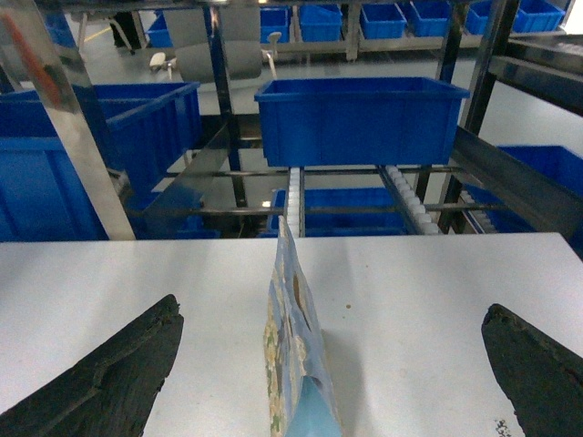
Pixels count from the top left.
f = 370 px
Question: Camera distance of the bag at pixel (292, 346)?
Answer: 0.217 m

Question: Depth of the surface at (441, 123) from the viewer?
Answer: 0.802 m

Question: camera to the surface at (502, 42) longer than camera to the surface at (445, 264)? True or false?
Answer: true

Question: From where the camera stands, is the surface at (76, 141) or the surface at (377, 370) closer?
Answer: the surface at (377, 370)

